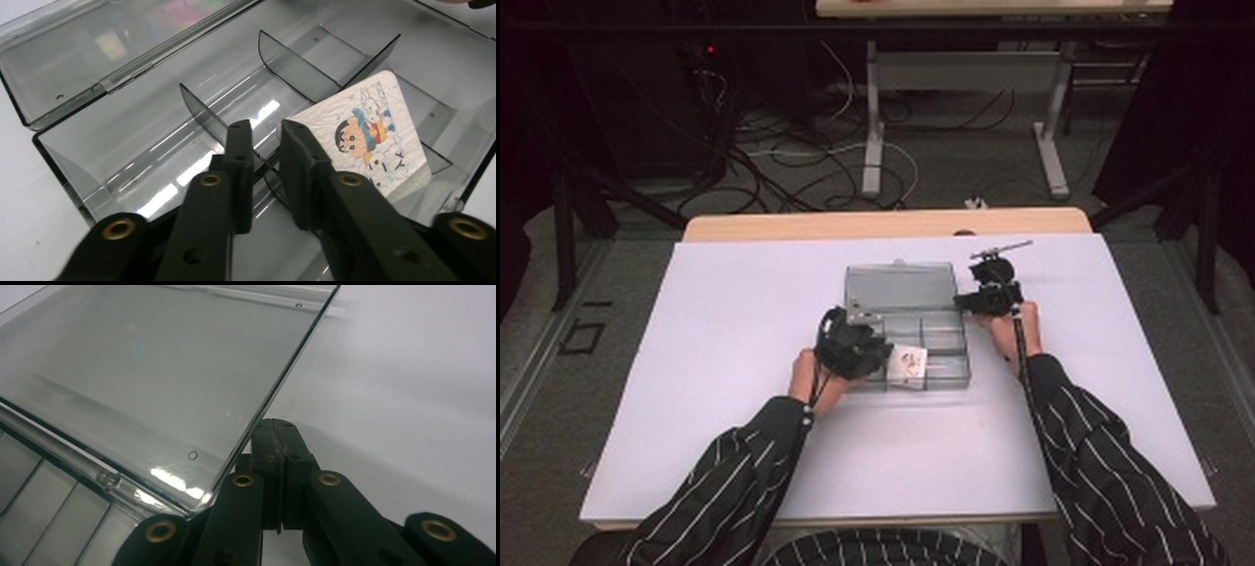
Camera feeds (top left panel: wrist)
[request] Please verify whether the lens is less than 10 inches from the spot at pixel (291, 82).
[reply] yes
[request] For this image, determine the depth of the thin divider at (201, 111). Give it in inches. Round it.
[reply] 5
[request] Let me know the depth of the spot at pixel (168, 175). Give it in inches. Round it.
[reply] 5
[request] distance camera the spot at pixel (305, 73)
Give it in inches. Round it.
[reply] 6
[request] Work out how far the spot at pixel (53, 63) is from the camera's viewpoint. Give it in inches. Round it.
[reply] 7
